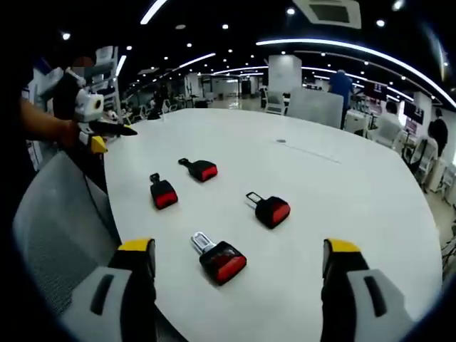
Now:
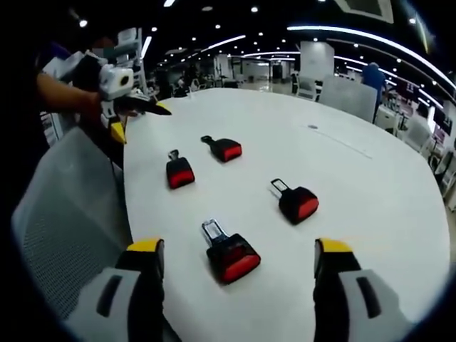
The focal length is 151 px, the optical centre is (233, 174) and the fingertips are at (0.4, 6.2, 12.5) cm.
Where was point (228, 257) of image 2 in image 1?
[218, 261]
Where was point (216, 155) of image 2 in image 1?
[194, 176]
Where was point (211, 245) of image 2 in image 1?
[202, 254]
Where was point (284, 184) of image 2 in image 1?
[258, 196]
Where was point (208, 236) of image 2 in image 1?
[198, 247]
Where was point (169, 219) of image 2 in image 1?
[160, 236]
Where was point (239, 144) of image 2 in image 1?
[214, 165]
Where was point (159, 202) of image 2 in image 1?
[148, 222]
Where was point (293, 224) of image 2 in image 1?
[269, 228]
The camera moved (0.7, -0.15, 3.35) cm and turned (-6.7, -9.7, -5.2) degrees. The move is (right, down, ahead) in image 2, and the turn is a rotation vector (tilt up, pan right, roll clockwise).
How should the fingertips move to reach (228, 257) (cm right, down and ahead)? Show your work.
Match in image 1: (218, 261)
Lens distortion: too large to triangulate
Depth by eye ≈ 13.8 cm
Right of the camera ≈ -0.5 cm
Down from the camera ≈ 8.5 cm
Offset = (right, down, depth) − fingertips = (-0.5, 8.5, 13.8) − (0.4, 6.2, 12.5) = (-0.9, 2.3, 1.3) cm
Between the fingers? no
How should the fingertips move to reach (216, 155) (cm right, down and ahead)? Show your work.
Match in image 1: (194, 176)
Lens distortion: small
Without the rotation = (194, 176) rotated by (6.7, 9.7, 5.2) degrees = (221, 156)
Disparity in x = 221 − 216 = 5 px, too small to triangulate
Depth by eye ≈ 33.8 cm
Right of the camera = (x − centre x) × depth ÷ focal length = (216 − 233) × 33.8 ÷ 151 = -3.8 cm
Down from the camera = (y − centre y) × depth ÷ focal length = (155 − 174) × 33.8 ÷ 151 = -4.3 cm
Offset = (right, down, depth) − fingertips = (-3.8, -4.3, 33.8) − (0.4, 6.2, 12.5) = (-4.2, -10.5, 21.3) cm
Between the fingers? no
